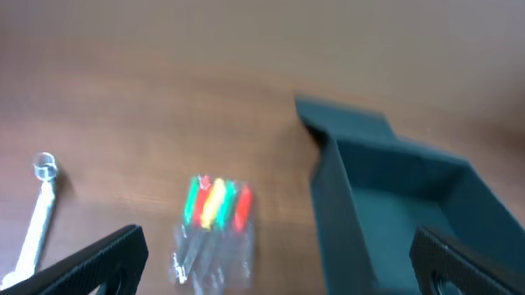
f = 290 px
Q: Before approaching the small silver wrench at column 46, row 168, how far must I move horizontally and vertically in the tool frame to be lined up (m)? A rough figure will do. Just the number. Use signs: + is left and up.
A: 0.23, -0.07
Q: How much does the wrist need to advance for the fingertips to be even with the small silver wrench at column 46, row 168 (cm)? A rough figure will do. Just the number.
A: 16
